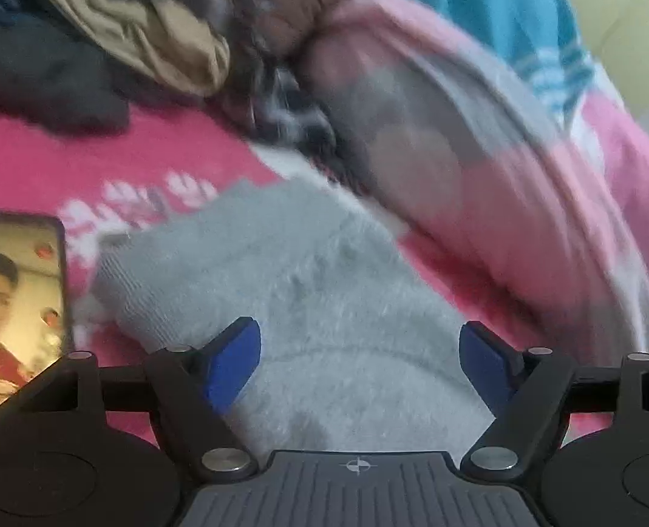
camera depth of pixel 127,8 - 283 millimetres
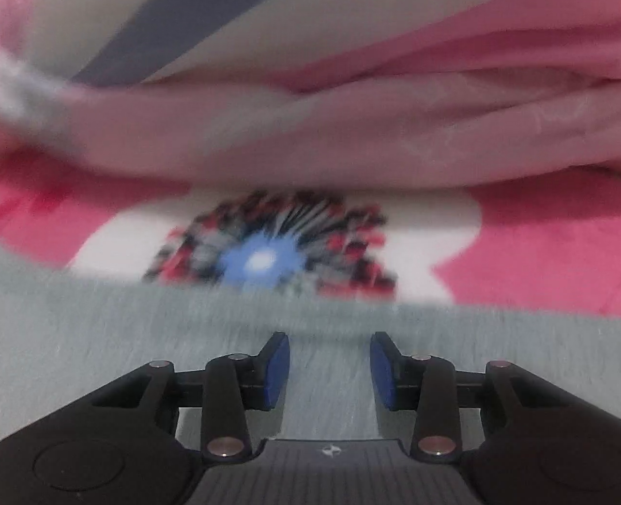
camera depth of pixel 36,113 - 230 millimetres
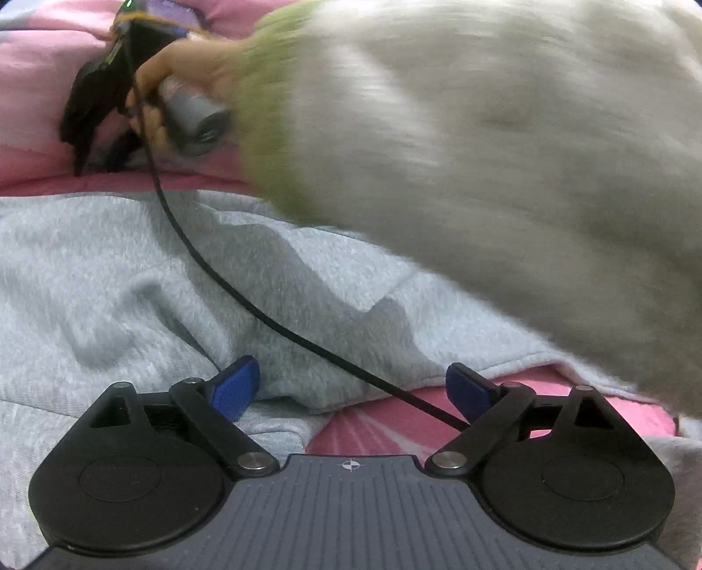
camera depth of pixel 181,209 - 219 millimetres
